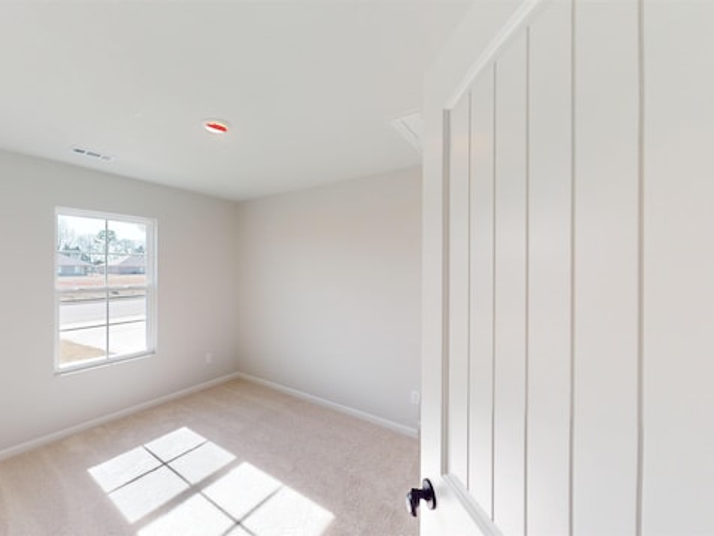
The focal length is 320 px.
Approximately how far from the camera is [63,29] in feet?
3.42

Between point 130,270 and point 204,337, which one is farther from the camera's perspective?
point 204,337

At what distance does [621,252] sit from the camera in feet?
1.28

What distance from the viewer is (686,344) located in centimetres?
33

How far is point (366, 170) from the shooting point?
288cm

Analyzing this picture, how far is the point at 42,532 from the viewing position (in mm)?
1447

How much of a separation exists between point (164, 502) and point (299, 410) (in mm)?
1458

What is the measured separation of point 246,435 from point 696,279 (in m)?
2.88

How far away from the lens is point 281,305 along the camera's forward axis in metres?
3.59

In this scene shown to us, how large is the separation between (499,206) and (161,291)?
3.32 metres

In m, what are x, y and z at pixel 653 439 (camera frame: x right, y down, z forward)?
(0.28, 0.17, 0.36)

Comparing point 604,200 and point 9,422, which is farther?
point 9,422

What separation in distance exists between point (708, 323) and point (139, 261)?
11.8 feet

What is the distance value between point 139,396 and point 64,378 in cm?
67

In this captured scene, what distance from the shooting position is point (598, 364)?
0.42 m

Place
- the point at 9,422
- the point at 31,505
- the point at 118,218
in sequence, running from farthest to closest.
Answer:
the point at 118,218
the point at 9,422
the point at 31,505

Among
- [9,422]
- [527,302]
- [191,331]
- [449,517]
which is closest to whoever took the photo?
[527,302]

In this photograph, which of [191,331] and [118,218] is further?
[191,331]

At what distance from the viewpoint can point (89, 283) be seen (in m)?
2.55

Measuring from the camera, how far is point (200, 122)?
1.79 metres

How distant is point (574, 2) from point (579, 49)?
69mm

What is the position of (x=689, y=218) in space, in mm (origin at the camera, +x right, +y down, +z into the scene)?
(281, -44, 329)

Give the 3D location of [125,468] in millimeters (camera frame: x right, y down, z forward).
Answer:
(-1600, 1371, 1991)
